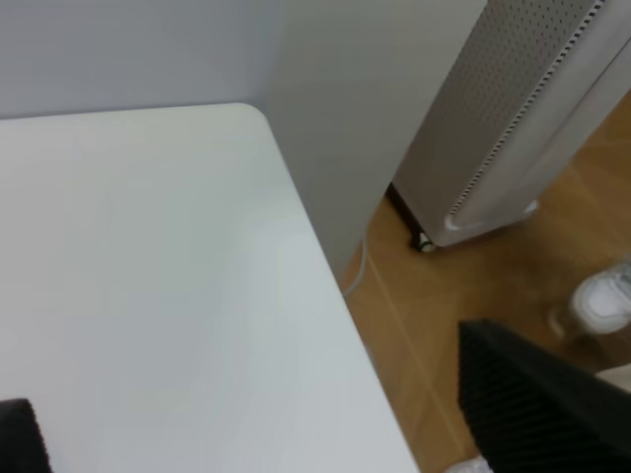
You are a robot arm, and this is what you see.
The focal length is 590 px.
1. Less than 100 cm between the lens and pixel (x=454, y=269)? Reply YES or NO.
NO
